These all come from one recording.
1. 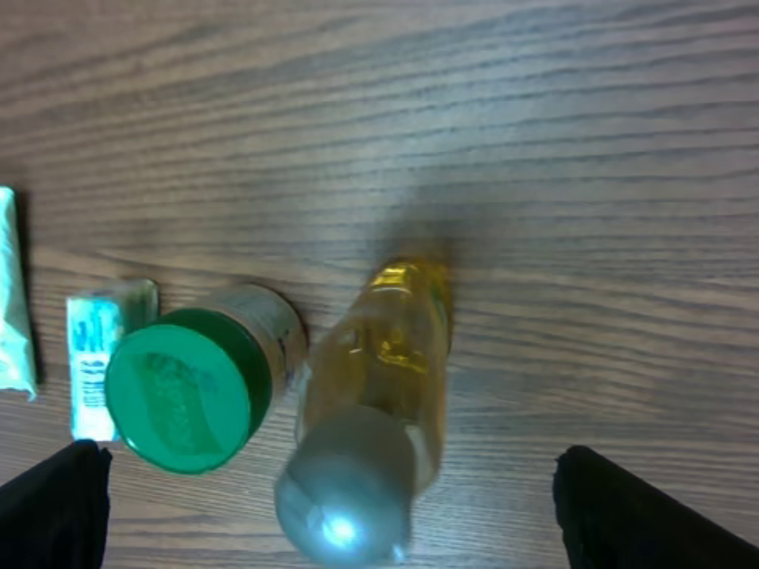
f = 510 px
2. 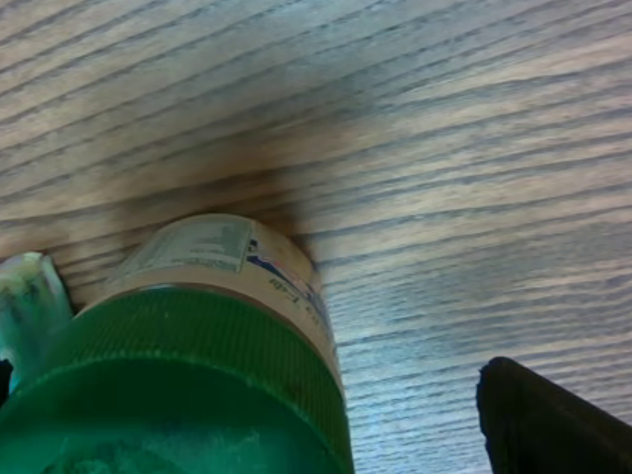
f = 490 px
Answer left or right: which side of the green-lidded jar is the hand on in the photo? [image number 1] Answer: right
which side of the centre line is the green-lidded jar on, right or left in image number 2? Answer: left
